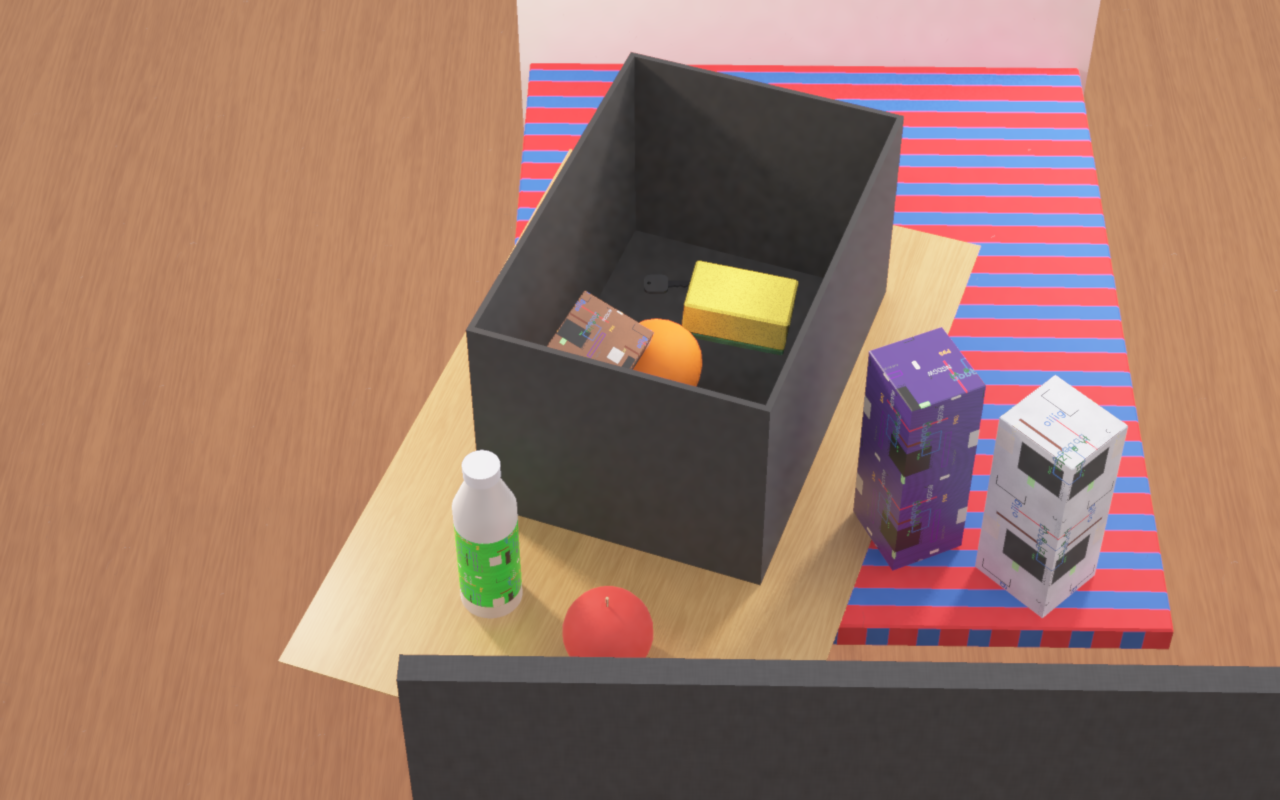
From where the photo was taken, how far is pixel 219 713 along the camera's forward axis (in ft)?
9.12

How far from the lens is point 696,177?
7.194ft

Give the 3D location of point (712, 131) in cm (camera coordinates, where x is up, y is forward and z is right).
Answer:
(24.9, 214.4, 6.7)

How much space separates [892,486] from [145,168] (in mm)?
1840

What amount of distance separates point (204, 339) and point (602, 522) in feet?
4.44

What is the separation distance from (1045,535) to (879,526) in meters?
0.16

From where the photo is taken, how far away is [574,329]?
1.96 meters

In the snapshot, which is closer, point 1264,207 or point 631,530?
point 631,530

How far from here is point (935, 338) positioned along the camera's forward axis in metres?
1.89

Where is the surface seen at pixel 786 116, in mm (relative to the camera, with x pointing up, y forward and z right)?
(257, 2099, 133)

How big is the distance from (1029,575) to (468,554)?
46.8 centimetres

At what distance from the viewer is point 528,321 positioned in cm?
201.5

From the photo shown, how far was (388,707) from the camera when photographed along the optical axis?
2785mm

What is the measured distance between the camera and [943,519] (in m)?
1.96

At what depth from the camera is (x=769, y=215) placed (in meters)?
2.19

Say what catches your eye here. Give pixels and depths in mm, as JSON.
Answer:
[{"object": "bottle", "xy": [487, 539], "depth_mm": 1877}]

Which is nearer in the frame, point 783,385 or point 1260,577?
point 783,385
